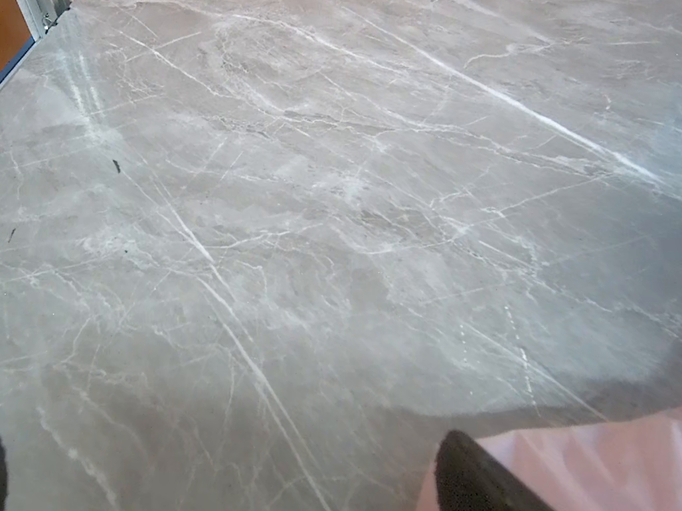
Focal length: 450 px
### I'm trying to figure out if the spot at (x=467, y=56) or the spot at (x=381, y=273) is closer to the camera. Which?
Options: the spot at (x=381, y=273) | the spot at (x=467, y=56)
the spot at (x=381, y=273)

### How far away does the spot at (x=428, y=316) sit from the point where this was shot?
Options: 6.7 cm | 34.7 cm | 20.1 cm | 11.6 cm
20.1 cm

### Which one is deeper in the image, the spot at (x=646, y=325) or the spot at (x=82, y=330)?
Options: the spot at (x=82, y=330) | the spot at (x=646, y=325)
the spot at (x=646, y=325)

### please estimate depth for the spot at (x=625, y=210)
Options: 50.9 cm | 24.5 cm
24.5 cm

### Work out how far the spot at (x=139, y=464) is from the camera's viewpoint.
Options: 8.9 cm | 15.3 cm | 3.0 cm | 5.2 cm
15.3 cm

